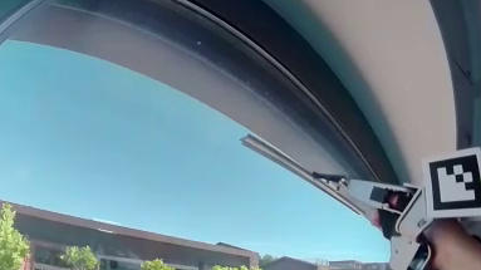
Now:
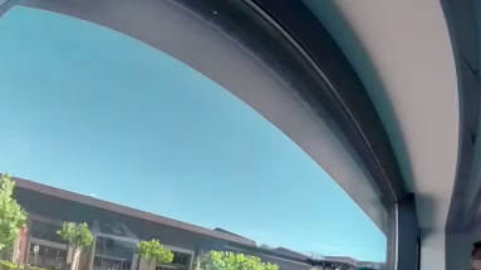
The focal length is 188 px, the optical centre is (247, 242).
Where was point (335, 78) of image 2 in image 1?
[327, 97]
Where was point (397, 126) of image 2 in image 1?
[390, 136]
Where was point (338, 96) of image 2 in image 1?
[330, 114]
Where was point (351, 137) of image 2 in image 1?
[345, 152]
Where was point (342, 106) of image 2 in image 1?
[335, 123]
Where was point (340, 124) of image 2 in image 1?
[334, 141]
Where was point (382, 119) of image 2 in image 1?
[375, 131]
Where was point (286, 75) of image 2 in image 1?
[277, 97]
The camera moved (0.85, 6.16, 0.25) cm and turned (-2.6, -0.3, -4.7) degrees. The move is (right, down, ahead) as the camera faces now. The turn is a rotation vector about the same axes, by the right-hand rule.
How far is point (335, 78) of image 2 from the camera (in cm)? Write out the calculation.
In image 1: (327, 97)
Lens distortion: too large to triangulate
Estimated depth: about 41.8 cm
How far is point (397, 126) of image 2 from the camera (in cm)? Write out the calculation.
In image 1: (390, 136)
Lens distortion: too large to triangulate
Estimated depth: about 55.4 cm
